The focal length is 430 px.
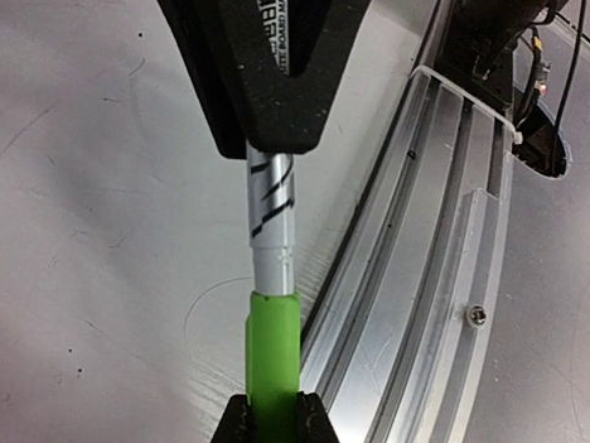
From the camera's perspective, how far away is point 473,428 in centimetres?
18.2

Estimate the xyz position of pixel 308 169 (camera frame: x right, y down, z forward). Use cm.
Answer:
(0.7, -2.8, 23.5)

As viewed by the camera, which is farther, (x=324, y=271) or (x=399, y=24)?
(x=399, y=24)

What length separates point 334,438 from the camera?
0.249ft

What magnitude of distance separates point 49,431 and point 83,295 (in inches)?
2.34

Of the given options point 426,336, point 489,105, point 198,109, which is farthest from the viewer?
point 489,105

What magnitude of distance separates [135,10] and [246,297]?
201 millimetres

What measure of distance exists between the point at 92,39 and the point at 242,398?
0.23 metres

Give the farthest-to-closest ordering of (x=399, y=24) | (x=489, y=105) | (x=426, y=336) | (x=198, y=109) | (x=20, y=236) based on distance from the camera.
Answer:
(x=399, y=24) → (x=489, y=105) → (x=198, y=109) → (x=426, y=336) → (x=20, y=236)

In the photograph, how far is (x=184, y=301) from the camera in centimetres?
18.0

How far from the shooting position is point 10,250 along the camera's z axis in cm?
16.1

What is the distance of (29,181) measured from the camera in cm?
17.7

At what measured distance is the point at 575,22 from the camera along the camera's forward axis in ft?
1.47

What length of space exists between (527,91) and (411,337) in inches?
9.74

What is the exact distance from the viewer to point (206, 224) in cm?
19.9

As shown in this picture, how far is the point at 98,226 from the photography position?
0.18 metres

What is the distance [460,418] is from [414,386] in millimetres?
31

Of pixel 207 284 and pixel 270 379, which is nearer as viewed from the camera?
pixel 270 379

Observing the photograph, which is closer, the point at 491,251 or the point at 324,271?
the point at 324,271

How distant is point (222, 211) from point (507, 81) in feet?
0.88

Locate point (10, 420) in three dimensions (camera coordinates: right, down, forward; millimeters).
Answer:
(-111, 81, 132)

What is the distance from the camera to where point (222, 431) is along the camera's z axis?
77 millimetres

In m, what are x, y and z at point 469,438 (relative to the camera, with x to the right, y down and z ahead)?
(0.084, 0.106, 0.179)
